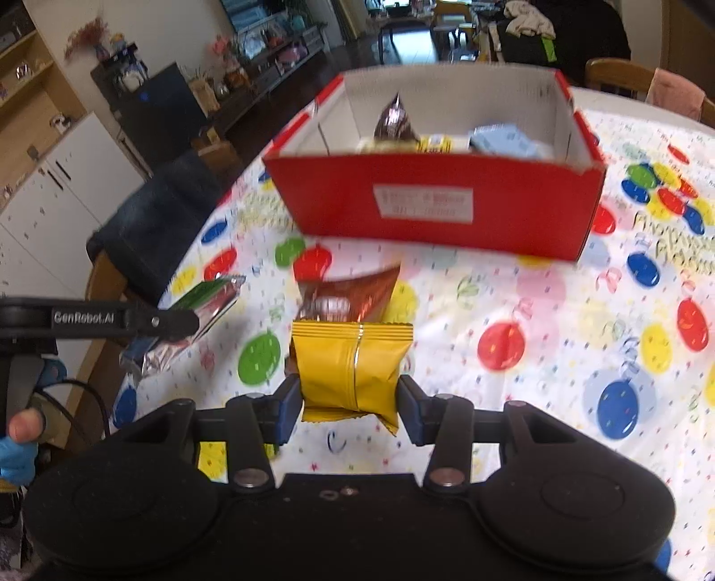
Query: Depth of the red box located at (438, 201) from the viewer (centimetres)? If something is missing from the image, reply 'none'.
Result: 24.6 centimetres.
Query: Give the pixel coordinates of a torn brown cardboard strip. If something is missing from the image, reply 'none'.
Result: none
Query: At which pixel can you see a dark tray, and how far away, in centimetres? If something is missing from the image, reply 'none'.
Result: none
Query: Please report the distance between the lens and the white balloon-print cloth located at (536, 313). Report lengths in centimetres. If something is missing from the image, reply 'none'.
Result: 23.5 centimetres.
